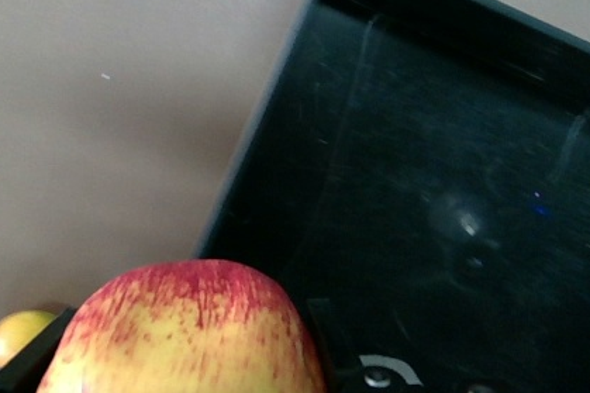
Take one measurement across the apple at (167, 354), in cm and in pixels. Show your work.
Real size ≈ 5.7 cm
Edges: (55, 354), (316, 354)
Size in the image = 316 − 55 = 261 px
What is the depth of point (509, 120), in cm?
30.3
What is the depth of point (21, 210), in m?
0.322
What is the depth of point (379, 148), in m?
0.308
